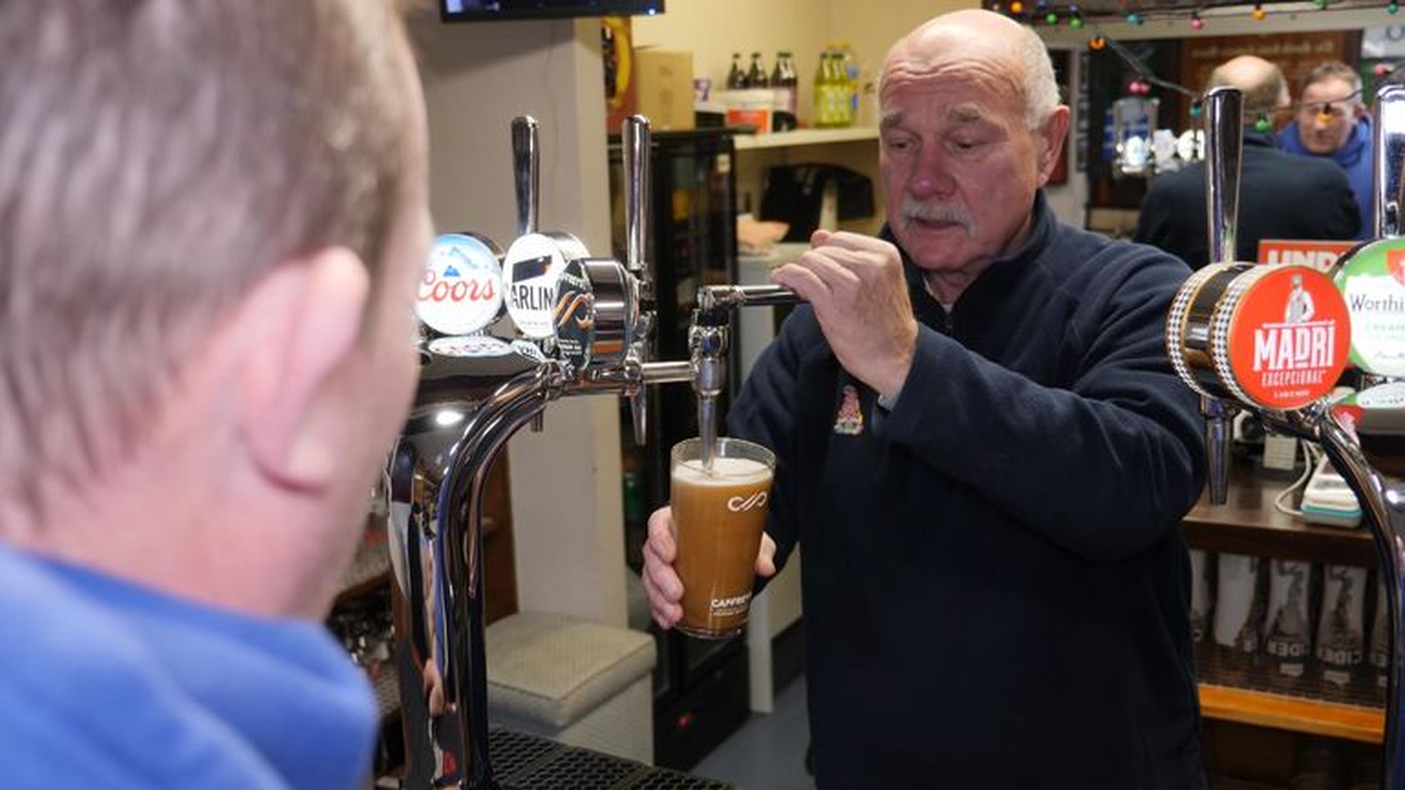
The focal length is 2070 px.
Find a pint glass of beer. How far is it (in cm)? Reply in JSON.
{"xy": [719, 531], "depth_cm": 164.0}
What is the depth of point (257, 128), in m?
0.94
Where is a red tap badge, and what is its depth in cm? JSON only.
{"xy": [1285, 337], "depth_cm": 141.3}
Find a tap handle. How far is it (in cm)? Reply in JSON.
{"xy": [635, 244], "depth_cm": 159.4}
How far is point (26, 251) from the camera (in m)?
0.92
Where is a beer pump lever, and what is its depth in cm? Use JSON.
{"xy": [1222, 253], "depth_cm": 148.6}
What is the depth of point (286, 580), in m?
0.98
